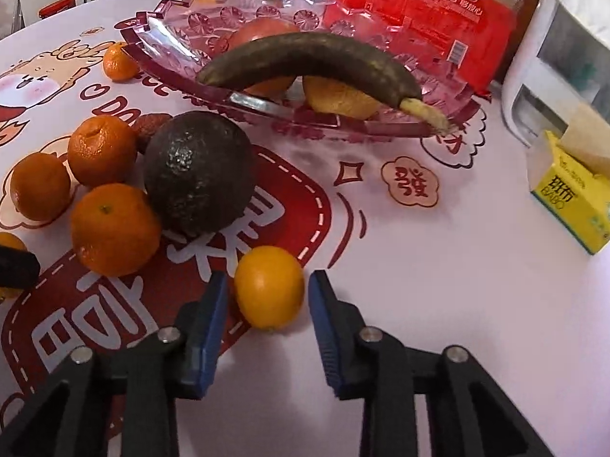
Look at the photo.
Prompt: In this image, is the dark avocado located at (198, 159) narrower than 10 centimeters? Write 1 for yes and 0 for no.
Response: 1

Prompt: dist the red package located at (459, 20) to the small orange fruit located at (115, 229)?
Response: ~46.1 centimeters

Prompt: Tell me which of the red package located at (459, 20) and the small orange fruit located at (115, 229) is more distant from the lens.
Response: The red package sits farther back.

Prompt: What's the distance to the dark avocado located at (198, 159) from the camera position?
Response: 12.2 centimeters or so.

